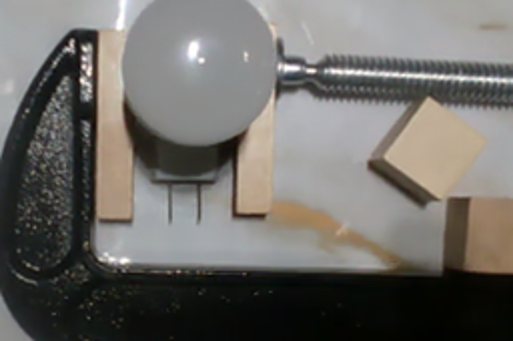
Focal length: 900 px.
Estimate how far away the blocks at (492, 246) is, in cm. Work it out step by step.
Real size ~ 2.9 cm
Endpoints: (491, 274), (495, 200)
Apparent size = sqrt((495 - 491)**2 + (274 - 200)**2) = 74 px
Depth = focal length * real size / apparent size = 900 * 2.9 / 74 = 35.3 cm
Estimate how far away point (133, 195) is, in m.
0.371
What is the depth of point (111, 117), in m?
0.361
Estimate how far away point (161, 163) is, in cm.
37.2
